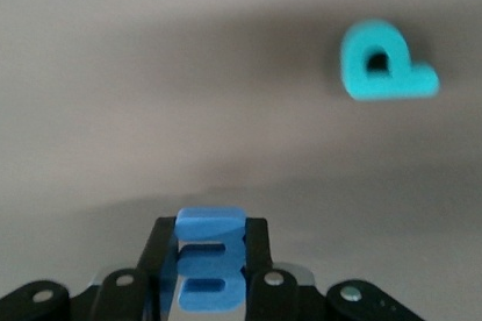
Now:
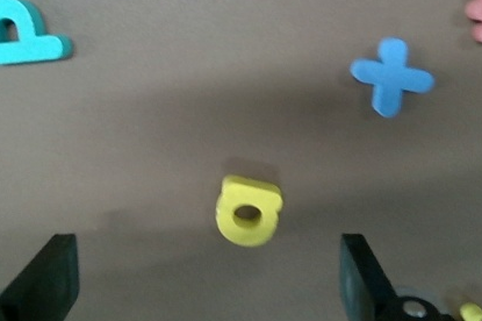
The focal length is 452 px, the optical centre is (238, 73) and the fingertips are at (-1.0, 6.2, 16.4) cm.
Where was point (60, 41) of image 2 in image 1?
[436, 76]
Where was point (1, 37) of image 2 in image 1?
[369, 69]
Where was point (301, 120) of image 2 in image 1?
out of view
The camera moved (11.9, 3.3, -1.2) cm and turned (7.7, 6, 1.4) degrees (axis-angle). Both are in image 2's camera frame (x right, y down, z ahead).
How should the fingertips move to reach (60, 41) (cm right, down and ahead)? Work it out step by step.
Same point in image 1: (436, 76)
Lens distortion: small
Corrected for the turn = (436, 76) rotated by (-7.7, -6, -1.4) degrees = (384, 132)
Disparity in x = 384 - 60 = 324 px
Pixels from centre = 384 - 238 = 146 px
Depth = (focal length × move right - pixels from centre × move ahead) / disparity = (452 × 11.9 - 146 × (-1.2)) / 324 = (5378.8 - (-175.2)) / 324 = 5554 / 324 = 17.1 cm
Right of the camera = (x - centre x) × depth / focal length = (60 - 238) × 17.1 / 452 = -6.7 cm
Down from the camera = (y - centre y) × depth / focal length = (41 - 73) × 17.1 / 452 = -1.2 cm
Offset = (right, down, depth) - fingertips = (-6.7, -1.2, 17.1) - (-1.0, 6.2, 16.4) = (-5.7, -7.4, 0.7) cm
Between the fingers? no
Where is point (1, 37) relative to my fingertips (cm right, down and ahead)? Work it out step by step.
Same point in image 1: (369, 69)
Lens distortion: small
Corrected for the turn = (369, 69) rotated by (-7.7, -6, -1.4) degrees = (320, 127)
Disparity in x = 320 - 1 = 319 px
Pixels from centre = 320 - 238 = 82 px
Depth = (focal length × move right - pixels from centre × move ahead) / disparity = (452 × 11.9 - 82 × (-1.2)) / 319 = (5378.8 - (-98.4)) / 319 = 5477.2 / 319 = 17.2 cm
Right of the camera = (x - centre x) × depth / focal length = (1 - 238) × 17.2 / 452 = -9.0 cm
Down from the camera = (y - centre y) × depth / focal length = (37 - 73) × 17.2 / 452 = -1.4 cm
Offset = (right, down, depth) - fingertips = (-9.0, -1.4, 17.2) - (-1.0, 6.2, 16.4) = (-8.0, -7.6, 0.8) cm
Between the fingers? no
